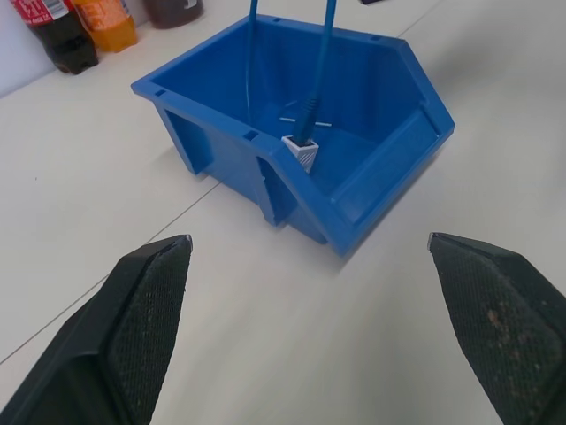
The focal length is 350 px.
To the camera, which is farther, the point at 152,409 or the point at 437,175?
the point at 437,175

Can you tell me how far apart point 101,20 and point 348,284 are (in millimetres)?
499

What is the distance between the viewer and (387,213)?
0.240 m

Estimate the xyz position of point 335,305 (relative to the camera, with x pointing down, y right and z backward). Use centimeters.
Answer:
(5.4, 3.1, -20.5)

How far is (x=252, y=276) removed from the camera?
0.229 metres

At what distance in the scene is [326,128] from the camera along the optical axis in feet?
0.975

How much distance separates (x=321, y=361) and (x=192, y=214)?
0.502ft

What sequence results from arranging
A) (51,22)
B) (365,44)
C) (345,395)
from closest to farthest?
(345,395) < (365,44) < (51,22)

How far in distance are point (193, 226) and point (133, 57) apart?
36.6cm

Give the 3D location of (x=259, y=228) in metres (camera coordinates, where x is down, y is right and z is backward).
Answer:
(0.011, -0.017, -0.255)

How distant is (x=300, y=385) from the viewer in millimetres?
179

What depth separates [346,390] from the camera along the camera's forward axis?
0.564 ft

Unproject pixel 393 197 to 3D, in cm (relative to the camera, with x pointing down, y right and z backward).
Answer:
(-1.0, 6.7, -21.2)

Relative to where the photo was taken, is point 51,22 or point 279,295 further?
point 51,22

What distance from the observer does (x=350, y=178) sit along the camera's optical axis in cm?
20.0

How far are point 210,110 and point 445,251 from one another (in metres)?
0.159

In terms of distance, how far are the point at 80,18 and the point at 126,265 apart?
0.537 meters

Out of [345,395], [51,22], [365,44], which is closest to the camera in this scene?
[345,395]

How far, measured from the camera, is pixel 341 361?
0.182 meters

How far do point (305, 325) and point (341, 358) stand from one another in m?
0.027

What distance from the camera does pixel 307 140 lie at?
0.257m

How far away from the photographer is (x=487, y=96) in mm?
297
